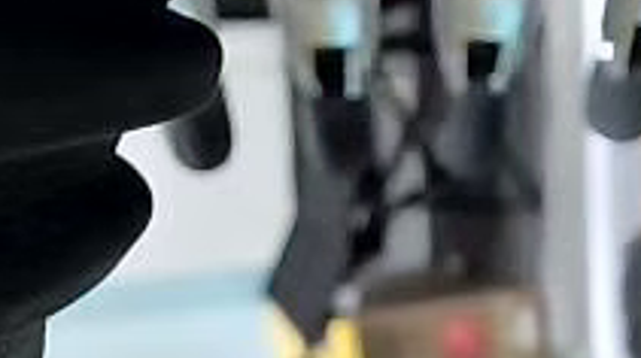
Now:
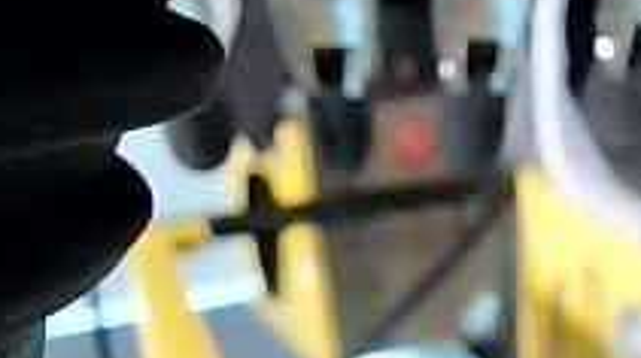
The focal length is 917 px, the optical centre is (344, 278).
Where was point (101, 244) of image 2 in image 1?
on the gripper
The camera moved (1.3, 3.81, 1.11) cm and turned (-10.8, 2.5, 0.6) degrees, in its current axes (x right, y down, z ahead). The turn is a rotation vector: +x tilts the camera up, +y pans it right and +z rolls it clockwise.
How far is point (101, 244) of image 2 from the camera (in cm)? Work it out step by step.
In image 1: it moves with the camera, so can't triangulate
Estimated depth ≈ 7.0 cm
